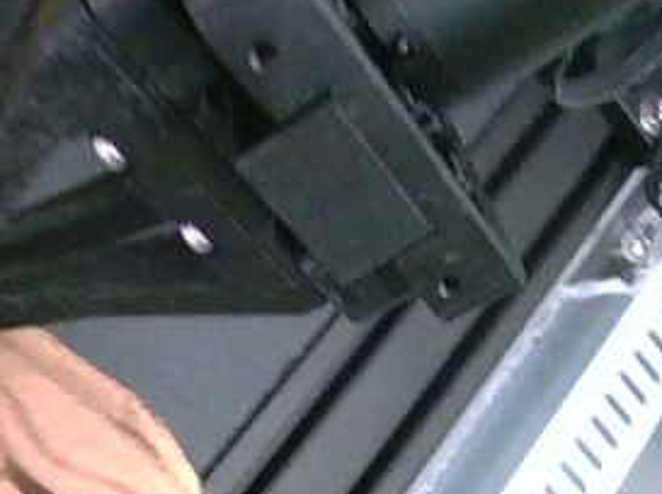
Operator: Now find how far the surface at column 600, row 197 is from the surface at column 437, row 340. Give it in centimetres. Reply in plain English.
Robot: Measured in 3D, the distance from the surface at column 437, row 340 to the surface at column 600, row 197 is 9.3 cm.
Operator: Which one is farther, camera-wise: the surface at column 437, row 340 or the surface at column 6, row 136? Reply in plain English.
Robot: Checking the surface at column 437, row 340 against the surface at column 6, row 136, the farther from the camera turns out to be the surface at column 437, row 340.
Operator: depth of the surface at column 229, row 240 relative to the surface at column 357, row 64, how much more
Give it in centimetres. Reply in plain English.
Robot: From the viewpoint, the surface at column 229, row 240 is farther than the surface at column 357, row 64 by approximately 3.5 cm.
